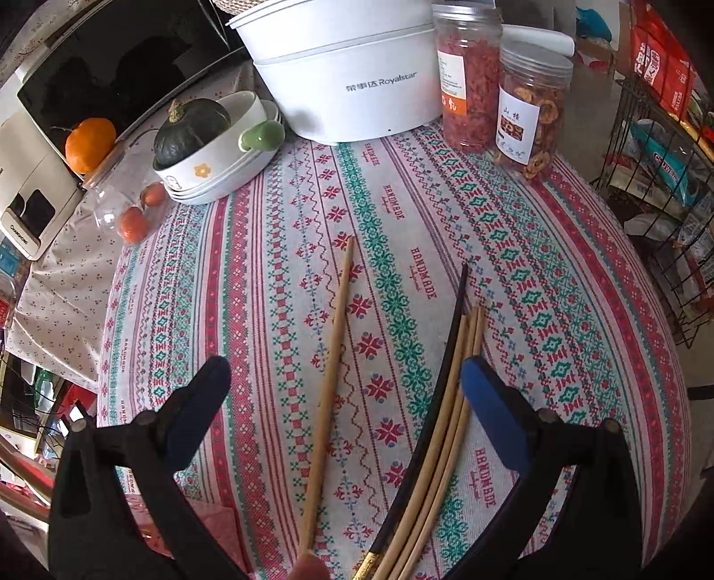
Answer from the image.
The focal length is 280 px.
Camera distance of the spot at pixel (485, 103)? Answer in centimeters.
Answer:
17 centimeters
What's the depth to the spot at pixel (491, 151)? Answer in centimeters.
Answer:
22 centimeters
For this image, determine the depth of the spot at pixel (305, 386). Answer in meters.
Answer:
0.17 meters
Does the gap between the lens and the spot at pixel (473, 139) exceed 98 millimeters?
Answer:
Yes
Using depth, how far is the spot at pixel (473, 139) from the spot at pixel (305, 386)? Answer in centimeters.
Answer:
25 centimeters
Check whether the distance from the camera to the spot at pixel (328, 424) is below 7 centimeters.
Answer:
No
